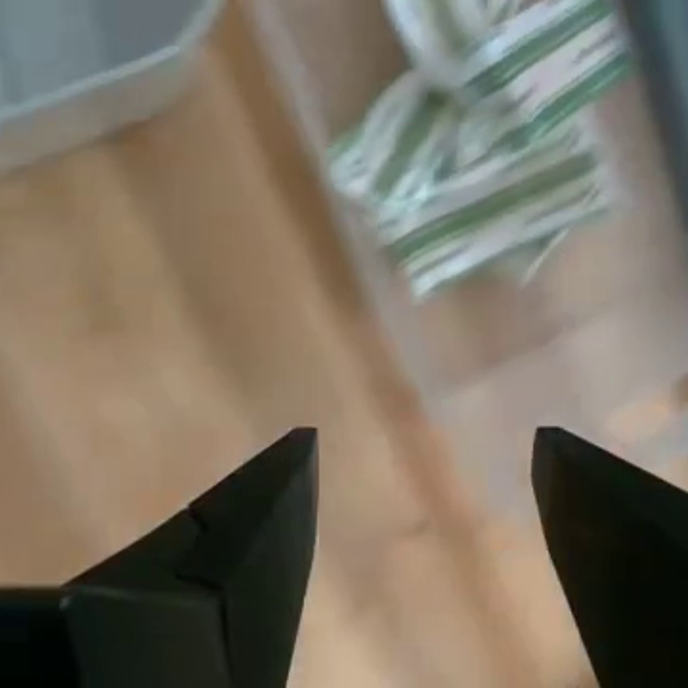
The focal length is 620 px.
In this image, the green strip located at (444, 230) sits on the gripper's right.
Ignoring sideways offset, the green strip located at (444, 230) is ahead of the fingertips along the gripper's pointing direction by 0.120 meters.
